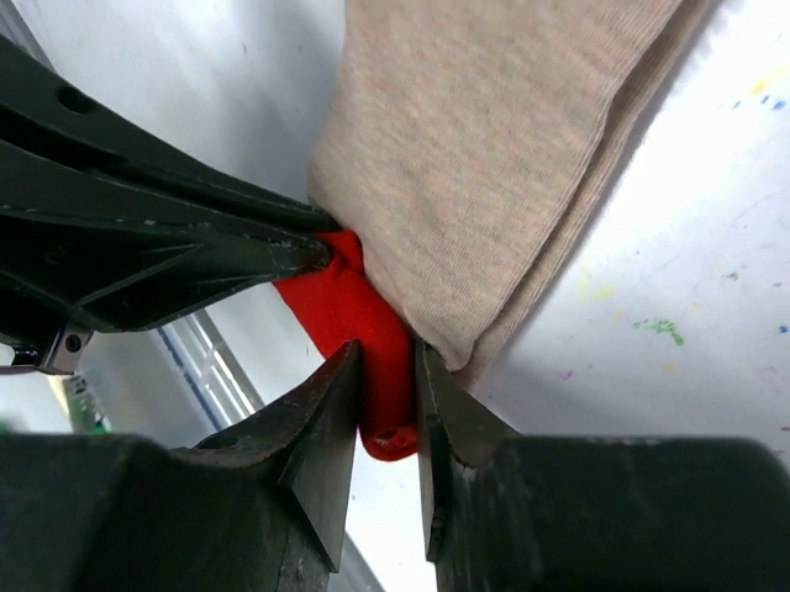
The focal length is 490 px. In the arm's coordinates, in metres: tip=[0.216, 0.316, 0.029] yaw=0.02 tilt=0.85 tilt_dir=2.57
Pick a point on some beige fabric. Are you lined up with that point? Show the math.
Beige fabric: pixel (482, 122)
Spot straight below the gripper: (387, 353)
Gap right in the picture ≈ 0.021 m
Gap up in the picture ≈ 0.069 m
Picture right, in the arm's axes = (cos(yaw), sin(yaw)) = (cos(0.02), sin(0.02)) = (1.000, 0.020)
Picture up, in the arm's axes = (-sin(yaw), cos(yaw)) = (-0.020, 1.000)
Move = gap right × picture right + gap up × picture up = 0.021 × (1.000, 0.020) + 0.069 × (-0.020, 1.000) = (0.020, 0.069) m
New position = tip + move = (0.216, 0.316) + (0.020, 0.069) = (0.236, 0.385) m
Length of the move = √(0.020² + 0.069²) = 0.072 m
Lined up (within 0.02 m)? 0.072 ≥ 0.02, so no
